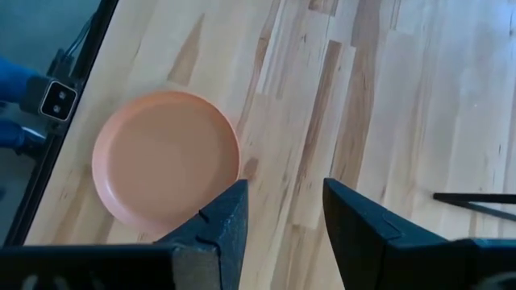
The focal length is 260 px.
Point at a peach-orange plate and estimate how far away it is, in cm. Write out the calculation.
Position in the image: (165, 163)
Edges: (104, 203), (219, 111)
Size in pixels = sqrt((219 - 104)^2 + (203 - 111)^2) = 147 px
True size: about 18.8 cm
Distance from the camera = focal length * true size / size in pixels = 260 * 18.8 / 147 = 33.3 cm
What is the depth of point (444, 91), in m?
0.407
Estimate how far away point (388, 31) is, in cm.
41.2
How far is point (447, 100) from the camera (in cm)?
40.5
